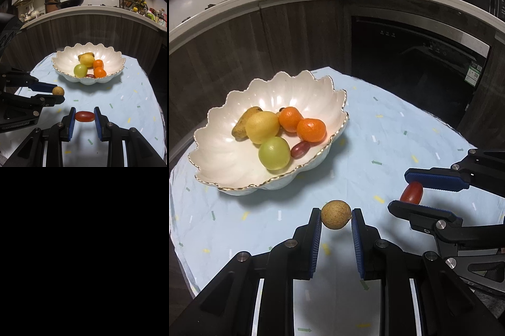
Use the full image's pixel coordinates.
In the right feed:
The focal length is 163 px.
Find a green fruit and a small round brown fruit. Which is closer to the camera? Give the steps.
Green fruit: at (274, 153), depth ≈ 20.6 cm
Small round brown fruit: at (336, 214), depth ≈ 10.9 cm
Compare the depths: 10.9 < 20.6
Answer: small round brown fruit
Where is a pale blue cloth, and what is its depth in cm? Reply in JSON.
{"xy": [391, 140], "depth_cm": 26.4}
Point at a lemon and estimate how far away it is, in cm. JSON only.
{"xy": [262, 126], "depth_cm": 23.1}
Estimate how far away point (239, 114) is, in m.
0.29
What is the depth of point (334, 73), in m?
0.39
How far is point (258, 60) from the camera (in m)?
0.44
